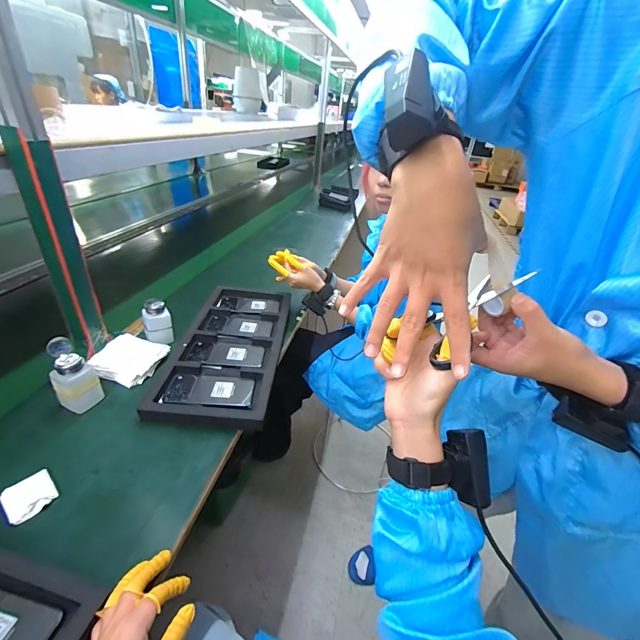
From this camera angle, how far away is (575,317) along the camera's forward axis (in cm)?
40.0

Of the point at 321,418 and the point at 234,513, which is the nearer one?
the point at 234,513

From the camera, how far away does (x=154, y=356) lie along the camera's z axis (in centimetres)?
70.4

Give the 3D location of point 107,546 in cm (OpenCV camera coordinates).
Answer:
(-27.4, 29.3, 43.3)

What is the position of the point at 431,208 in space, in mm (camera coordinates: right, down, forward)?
(91, -91, 273)

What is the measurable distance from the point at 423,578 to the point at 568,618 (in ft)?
1.397

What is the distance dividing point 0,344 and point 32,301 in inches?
6.95

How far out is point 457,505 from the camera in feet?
1.033

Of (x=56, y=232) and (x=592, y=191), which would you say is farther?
(x=56, y=232)

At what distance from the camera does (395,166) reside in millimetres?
286

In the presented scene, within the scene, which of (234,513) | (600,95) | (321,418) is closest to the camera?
(600,95)

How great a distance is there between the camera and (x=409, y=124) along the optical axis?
0.786 ft

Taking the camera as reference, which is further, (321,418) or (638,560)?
(321,418)

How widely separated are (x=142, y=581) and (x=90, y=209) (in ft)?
6.452

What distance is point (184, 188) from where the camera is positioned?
7.538 feet

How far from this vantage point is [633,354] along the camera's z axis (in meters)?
0.370

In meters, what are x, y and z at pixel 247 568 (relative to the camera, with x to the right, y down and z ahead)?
(-0.218, 0.744, 1.003)

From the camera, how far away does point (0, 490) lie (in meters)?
0.466

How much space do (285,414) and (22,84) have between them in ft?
3.486

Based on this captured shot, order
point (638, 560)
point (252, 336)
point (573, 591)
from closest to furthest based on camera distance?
point (638, 560) < point (573, 591) < point (252, 336)

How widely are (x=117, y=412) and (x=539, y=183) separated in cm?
74.5

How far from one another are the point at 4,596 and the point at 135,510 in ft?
0.461

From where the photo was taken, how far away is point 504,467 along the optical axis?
525 millimetres
